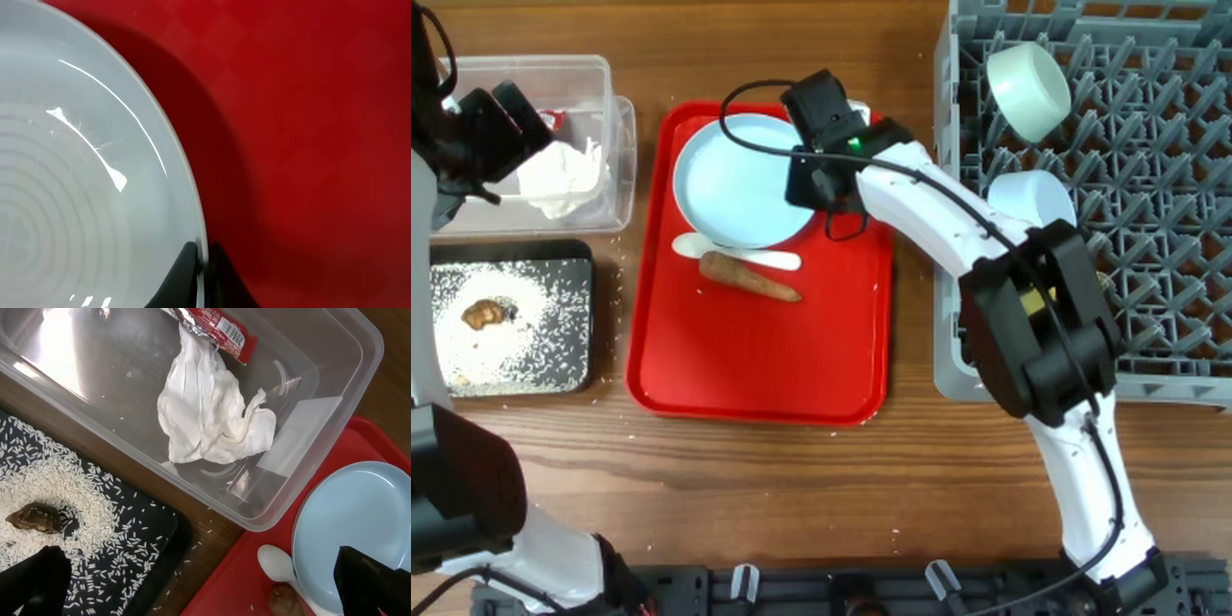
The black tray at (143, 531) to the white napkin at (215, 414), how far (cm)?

Around 14.2 cm

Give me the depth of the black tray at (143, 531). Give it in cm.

Around 29.0 cm

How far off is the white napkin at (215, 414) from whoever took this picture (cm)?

Around 27.3 cm

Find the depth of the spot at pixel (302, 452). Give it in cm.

Around 22.9 cm

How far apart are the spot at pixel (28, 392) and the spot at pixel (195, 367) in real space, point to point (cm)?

Around 16.2 cm

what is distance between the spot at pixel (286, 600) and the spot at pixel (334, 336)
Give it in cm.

Around 26.6 cm

